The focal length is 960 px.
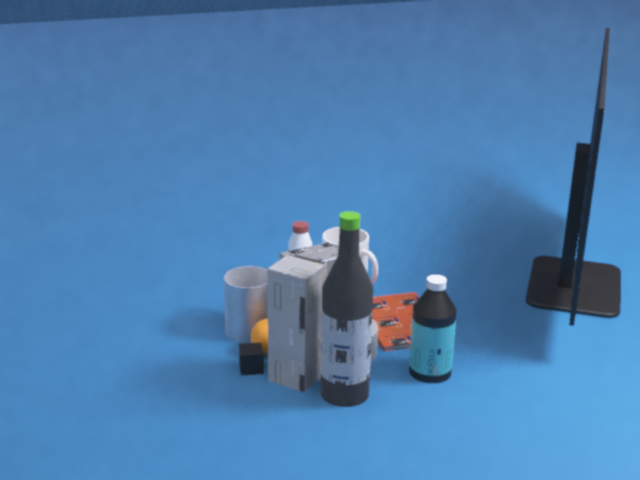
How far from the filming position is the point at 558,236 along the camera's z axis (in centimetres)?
205.6

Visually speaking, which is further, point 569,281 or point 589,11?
point 589,11

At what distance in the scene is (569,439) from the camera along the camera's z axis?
4.568 feet

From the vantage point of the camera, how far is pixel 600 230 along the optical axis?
2.088 m

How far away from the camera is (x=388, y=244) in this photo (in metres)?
2.006

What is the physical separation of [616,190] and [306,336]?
1158 mm

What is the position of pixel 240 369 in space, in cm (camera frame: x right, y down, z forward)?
(-12.7, 20.7, 153.1)

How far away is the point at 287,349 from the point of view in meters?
1.479

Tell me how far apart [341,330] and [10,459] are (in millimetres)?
498

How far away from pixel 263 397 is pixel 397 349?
0.864ft

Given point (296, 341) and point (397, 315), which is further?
point (397, 315)

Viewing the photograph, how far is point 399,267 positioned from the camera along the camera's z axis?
1906 mm

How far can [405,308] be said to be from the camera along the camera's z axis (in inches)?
68.15

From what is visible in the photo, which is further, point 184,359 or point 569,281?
point 569,281

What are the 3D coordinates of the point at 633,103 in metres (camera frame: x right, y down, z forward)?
(0.982, -0.428, 3.002)

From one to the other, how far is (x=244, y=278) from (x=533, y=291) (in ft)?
1.799

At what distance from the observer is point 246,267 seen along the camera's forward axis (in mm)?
1660
